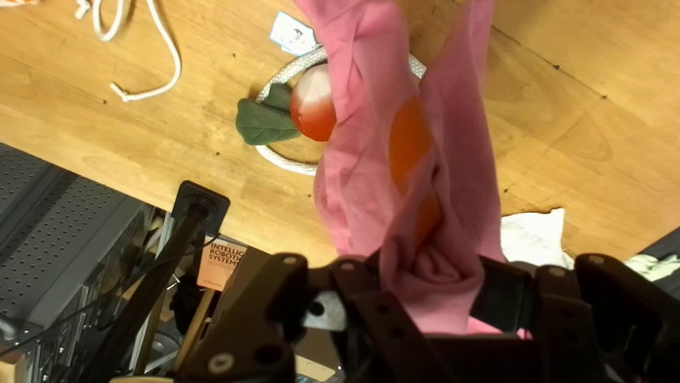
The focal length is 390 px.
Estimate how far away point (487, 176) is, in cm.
17.4
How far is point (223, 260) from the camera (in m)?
1.183
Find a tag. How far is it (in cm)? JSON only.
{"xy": [291, 33], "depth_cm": 42.5}
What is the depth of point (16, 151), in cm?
113.6
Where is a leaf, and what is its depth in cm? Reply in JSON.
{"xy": [265, 126], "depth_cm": 46.2}
